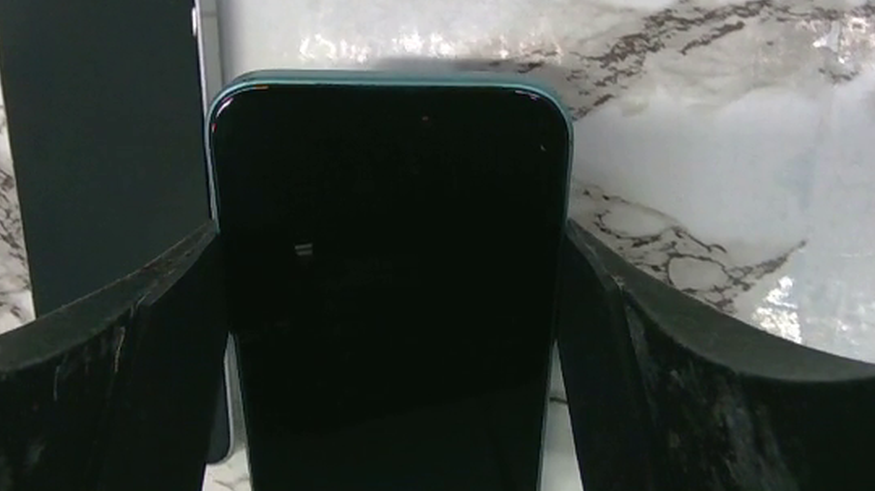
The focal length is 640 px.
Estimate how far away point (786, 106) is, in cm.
13.3
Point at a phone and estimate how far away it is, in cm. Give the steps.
Position in the image: (391, 206)
Endpoints: (229, 305), (553, 305)
Apparent size = 553 − 229 = 324 px
Real size ≈ 6.9 cm
Depth = focal length × real size ÷ apparent size = 640 × 6.9 ÷ 324 = 13.6 cm
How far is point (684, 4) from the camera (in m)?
0.136
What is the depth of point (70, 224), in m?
0.184
